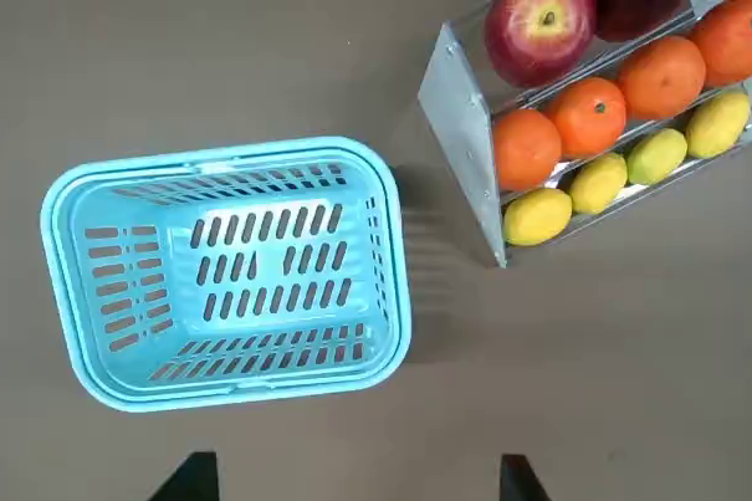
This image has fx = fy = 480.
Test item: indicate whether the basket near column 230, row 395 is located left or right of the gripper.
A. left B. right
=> A. left
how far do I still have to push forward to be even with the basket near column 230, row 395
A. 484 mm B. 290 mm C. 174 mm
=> B. 290 mm
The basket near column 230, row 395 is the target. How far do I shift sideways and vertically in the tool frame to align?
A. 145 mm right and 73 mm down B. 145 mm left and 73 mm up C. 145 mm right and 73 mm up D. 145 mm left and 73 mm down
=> D. 145 mm left and 73 mm down
